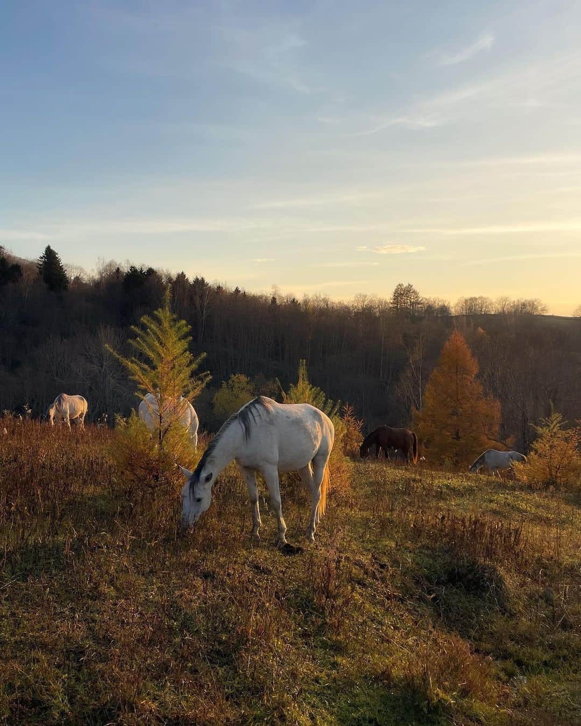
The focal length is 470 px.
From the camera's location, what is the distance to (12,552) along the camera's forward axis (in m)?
5.46

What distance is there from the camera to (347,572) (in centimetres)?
644

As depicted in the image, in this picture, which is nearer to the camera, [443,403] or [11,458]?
[11,458]

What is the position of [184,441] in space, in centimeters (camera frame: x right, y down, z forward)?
(-185, 138, 830)

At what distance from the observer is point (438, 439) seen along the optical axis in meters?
29.2

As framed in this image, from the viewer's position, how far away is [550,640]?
5.85 m

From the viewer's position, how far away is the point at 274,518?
8398mm

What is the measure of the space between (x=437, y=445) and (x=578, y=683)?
2510cm

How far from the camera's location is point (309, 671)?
4438mm

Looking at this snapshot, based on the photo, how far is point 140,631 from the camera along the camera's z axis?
14.5ft

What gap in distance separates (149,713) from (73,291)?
72530 mm

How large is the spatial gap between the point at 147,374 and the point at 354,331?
6806 centimetres

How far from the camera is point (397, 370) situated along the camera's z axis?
69.1 metres

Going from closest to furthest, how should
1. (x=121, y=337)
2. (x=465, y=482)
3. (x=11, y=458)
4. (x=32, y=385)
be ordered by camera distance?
(x=11, y=458) < (x=465, y=482) < (x=32, y=385) < (x=121, y=337)

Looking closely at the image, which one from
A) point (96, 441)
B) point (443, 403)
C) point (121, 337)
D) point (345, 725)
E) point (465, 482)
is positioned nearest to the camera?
point (345, 725)

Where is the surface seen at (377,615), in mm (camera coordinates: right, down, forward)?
(1057, 3053, 5715)

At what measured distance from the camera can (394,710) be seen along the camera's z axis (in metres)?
4.22

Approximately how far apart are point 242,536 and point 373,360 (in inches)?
2558

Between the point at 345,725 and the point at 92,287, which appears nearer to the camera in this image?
the point at 345,725

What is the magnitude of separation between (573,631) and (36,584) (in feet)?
21.3

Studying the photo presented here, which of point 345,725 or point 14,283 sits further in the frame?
point 14,283

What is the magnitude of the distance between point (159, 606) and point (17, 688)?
1.48 m

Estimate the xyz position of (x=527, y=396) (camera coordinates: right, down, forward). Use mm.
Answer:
(22395, 3127, 44688)
